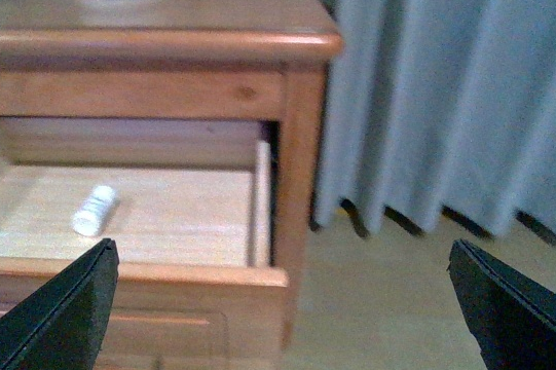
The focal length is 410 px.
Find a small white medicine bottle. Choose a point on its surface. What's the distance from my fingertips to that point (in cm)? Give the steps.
Where the fingertips would meet: pixel (280, 255), depth ~ 10.0 cm
Small white medicine bottle: pixel (95, 210), depth ~ 44.5 cm
Forward = object depth - fingertip depth = 44.5 - 10.0 = 34.5 cm
Right of the fingertips ~ -17.4 cm
Down from the fingertips ~ 2.9 cm
Total distance = sqrt(forward**2 + right**2 + down**2) = sqrt(34.5**2 + (-17.4)**2 + 2.9**2) = 38.7 cm
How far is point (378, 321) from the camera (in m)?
0.70
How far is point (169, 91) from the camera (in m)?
0.42
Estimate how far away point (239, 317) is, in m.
0.30
